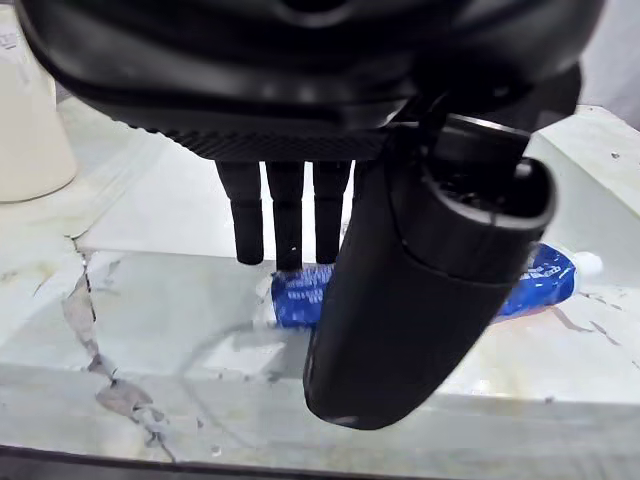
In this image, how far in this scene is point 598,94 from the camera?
1.667ft

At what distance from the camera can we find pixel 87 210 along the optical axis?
0.845 ft

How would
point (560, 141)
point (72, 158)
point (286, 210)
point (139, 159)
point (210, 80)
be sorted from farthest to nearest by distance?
point (560, 141), point (139, 159), point (72, 158), point (286, 210), point (210, 80)

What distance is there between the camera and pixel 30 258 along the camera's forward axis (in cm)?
20.7

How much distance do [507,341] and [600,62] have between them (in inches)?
22.03

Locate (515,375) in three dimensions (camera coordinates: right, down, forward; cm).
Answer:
(9.8, 6.6, 16.5)

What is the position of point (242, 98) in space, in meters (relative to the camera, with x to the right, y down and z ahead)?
(-0.014, -0.024, 0.048)

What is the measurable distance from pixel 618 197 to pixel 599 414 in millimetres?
273

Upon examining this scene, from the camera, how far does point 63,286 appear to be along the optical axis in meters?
0.192

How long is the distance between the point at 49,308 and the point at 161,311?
0.063 metres

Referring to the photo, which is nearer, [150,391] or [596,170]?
[150,391]

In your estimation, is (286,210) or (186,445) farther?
(186,445)

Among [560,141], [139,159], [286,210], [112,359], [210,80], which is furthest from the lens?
[560,141]

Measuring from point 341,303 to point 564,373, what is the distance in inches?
6.69

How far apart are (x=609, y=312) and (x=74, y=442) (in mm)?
343

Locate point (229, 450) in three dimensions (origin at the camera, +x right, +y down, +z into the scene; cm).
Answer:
(-6.1, 11.6, 18.0)

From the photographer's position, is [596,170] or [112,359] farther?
[596,170]

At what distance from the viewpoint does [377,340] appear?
0.063 m

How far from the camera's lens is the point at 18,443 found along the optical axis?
0.602ft

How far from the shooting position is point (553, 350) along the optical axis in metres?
0.177

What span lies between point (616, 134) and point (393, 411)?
59.7 centimetres

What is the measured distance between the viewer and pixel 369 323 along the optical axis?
6.1 cm

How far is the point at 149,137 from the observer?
36.9 cm
